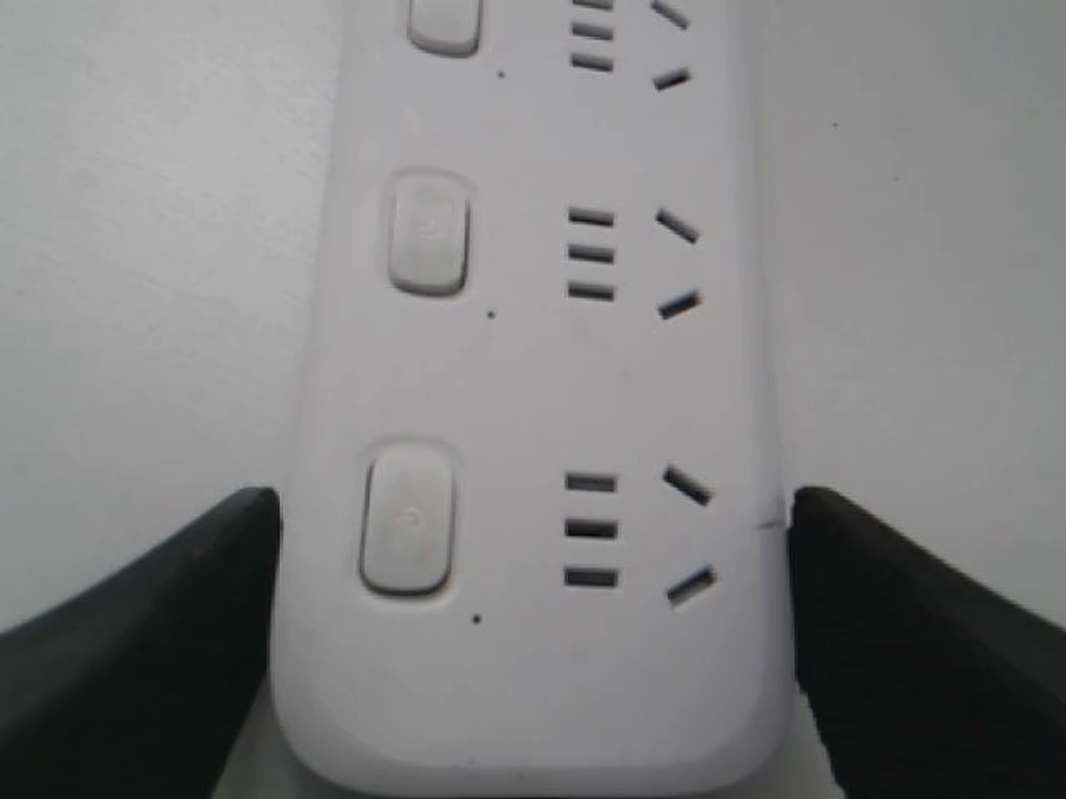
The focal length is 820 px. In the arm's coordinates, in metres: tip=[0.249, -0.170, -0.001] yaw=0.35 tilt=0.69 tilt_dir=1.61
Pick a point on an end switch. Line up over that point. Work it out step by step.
End switch: pixel (408, 518)
Going straight down, the gripper lands at: (541, 580)
Error right in the image ≈ -0.021 m
Error up in the image ≈ 0.007 m
Image right, in the arm's axes = (cos(yaw), sin(yaw)) = (cos(0.35), sin(0.35)) = (0.939, 0.343)
Image up, in the arm's axes = (-sin(yaw), cos(yaw)) = (-0.343, 0.939)
Move = error right × image right + error up × image up = -0.021 × (0.939, 0.343) + 0.007 × (-0.343, 0.939) = (-0.022, -0.001) m
New position = tip + move = (0.249, -0.170) + (-0.022, -0.001) = (0.227, -0.171) m
Length of the move = √((-0.022)² + (-0.001)²) = 0.022 m
Lined up to begin with (within 0.02 m)? 0.022 ≥ 0.02, so no
